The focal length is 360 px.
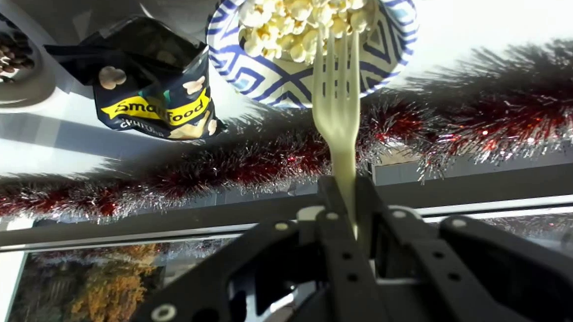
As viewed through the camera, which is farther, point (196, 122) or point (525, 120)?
point (525, 120)

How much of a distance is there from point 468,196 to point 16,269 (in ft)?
5.303

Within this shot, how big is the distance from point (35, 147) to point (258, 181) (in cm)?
33.6

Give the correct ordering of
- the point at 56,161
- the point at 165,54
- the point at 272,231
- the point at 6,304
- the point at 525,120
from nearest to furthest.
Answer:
1. the point at 272,231
2. the point at 165,54
3. the point at 525,120
4. the point at 56,161
5. the point at 6,304

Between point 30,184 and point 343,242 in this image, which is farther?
point 30,184

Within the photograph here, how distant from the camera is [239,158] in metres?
0.503

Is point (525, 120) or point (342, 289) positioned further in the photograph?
point (525, 120)

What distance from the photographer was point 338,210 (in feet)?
0.431

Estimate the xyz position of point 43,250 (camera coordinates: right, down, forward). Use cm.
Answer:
(-72.6, 26.7, 107.7)

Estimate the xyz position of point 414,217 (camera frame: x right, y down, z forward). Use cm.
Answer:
(4.5, 2.0, 12.9)

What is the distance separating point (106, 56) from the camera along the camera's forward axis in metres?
0.263

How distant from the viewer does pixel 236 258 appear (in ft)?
0.339

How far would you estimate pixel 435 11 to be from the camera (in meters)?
0.277

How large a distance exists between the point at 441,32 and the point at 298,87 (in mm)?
126

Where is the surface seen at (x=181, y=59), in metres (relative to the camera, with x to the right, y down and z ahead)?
(-0.076, -0.073, 0.261)

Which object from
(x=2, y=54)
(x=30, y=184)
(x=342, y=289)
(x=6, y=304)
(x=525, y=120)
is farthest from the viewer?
(x=6, y=304)

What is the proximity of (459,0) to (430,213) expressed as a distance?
0.426 m

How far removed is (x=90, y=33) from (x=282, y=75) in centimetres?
16.5

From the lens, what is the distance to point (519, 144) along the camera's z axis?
376 millimetres

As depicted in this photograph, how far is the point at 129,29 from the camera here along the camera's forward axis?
10.09 inches

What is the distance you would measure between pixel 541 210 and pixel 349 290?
63.6cm

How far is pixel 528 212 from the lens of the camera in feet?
1.957

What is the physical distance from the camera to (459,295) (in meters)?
0.082
